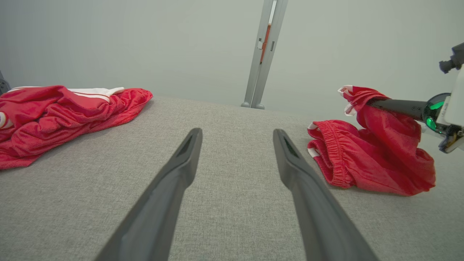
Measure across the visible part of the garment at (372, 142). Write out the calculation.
Actual size ≈ 14.7 cm
Opposite edges: (367, 190), (379, 92)
Size in pixels = √((379 - 367)² + (190 - 92)²) = 99 px
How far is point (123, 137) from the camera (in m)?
0.280
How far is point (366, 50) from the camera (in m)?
0.688
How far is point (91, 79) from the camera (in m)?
0.699
